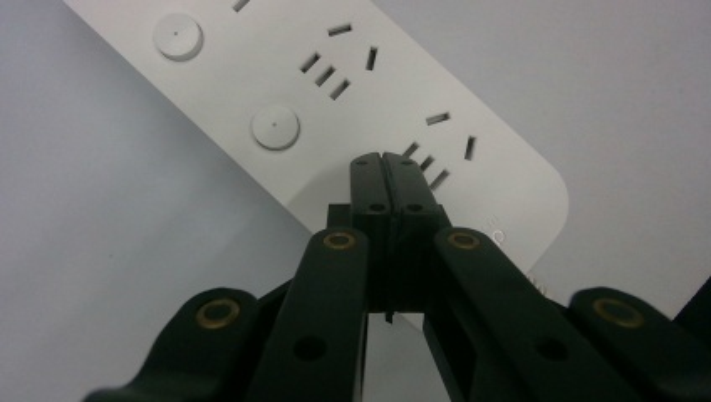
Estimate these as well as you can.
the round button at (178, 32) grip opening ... 16 mm.
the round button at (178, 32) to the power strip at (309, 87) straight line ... 44 mm.
